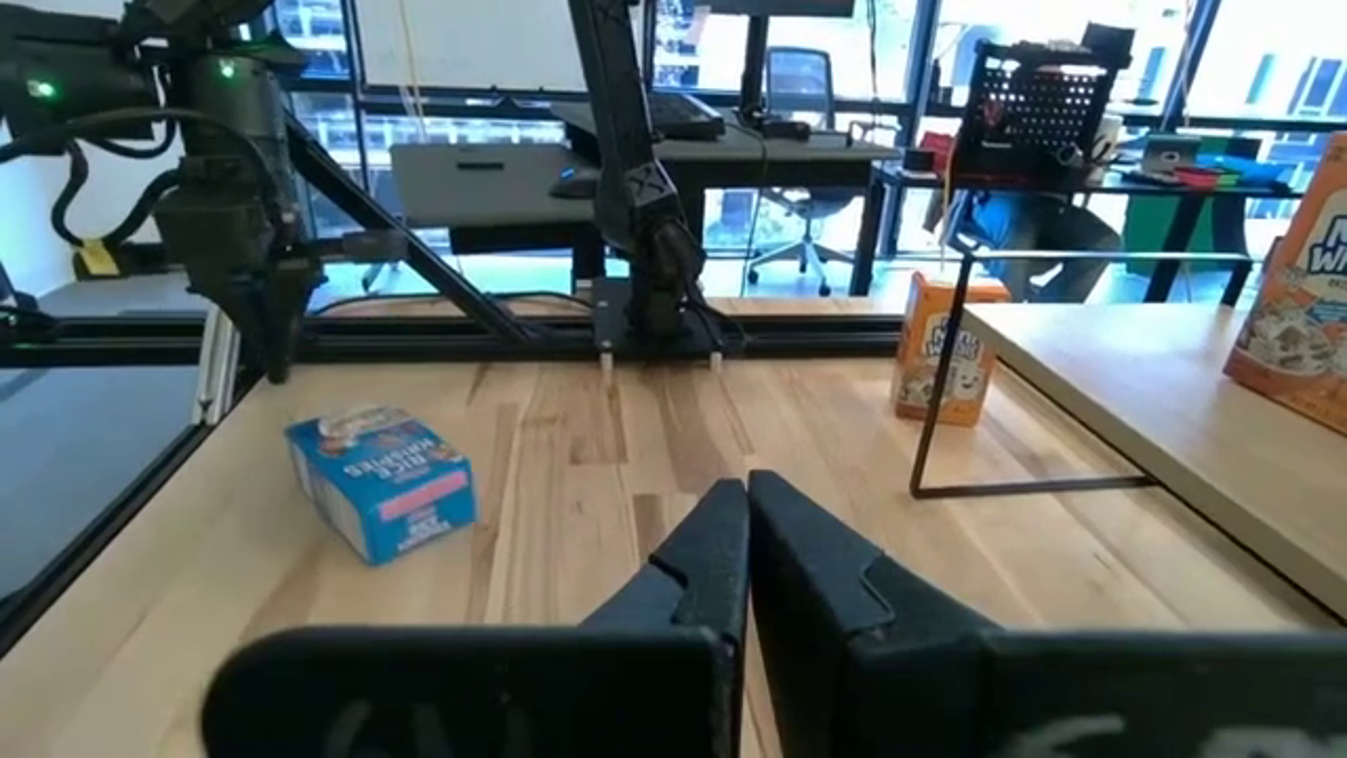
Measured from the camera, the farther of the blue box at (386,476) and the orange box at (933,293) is the orange box.
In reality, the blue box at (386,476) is 9 cm wide.
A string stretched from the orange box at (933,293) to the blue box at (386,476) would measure 43 cm.
